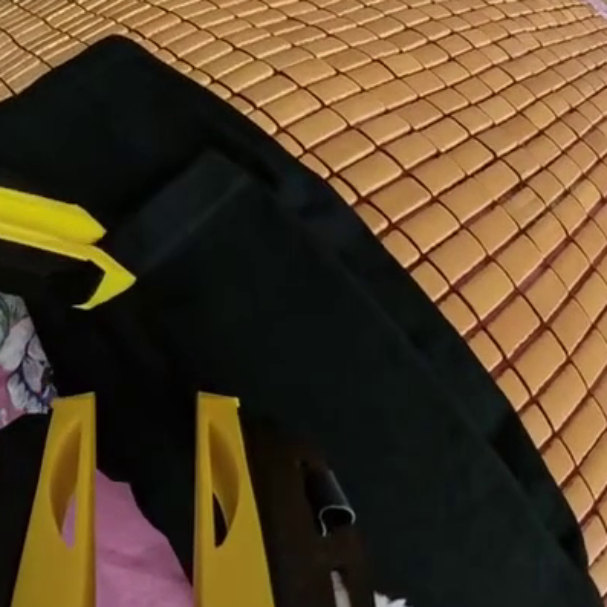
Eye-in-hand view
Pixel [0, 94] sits 26.2 cm from the camera.
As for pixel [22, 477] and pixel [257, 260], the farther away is pixel [257, 260].
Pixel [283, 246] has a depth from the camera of 19.5 cm.
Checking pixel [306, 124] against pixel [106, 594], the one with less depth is pixel [106, 594].
